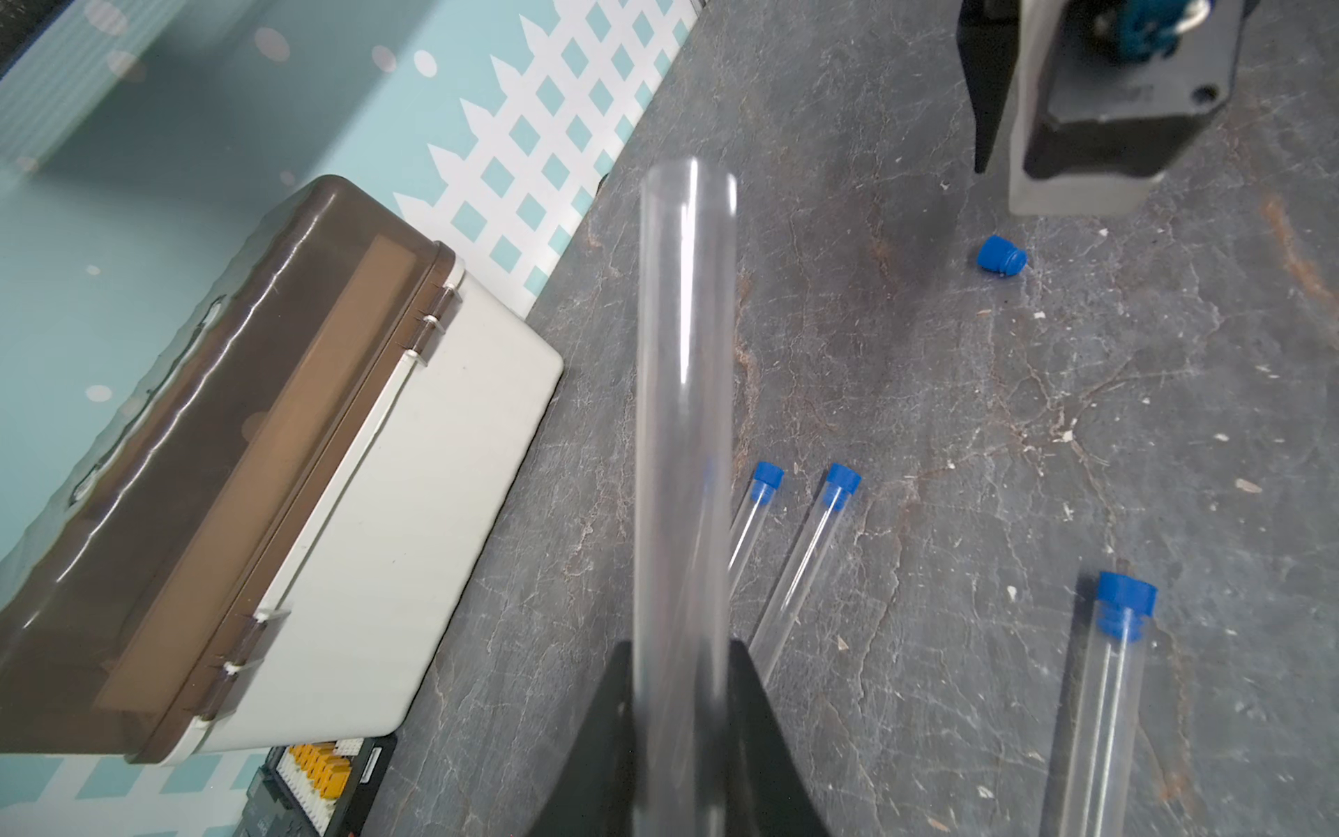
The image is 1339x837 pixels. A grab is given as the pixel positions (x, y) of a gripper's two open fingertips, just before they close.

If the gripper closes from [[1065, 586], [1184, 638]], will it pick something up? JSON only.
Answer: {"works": true}

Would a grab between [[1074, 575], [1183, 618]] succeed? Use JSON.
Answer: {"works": true}

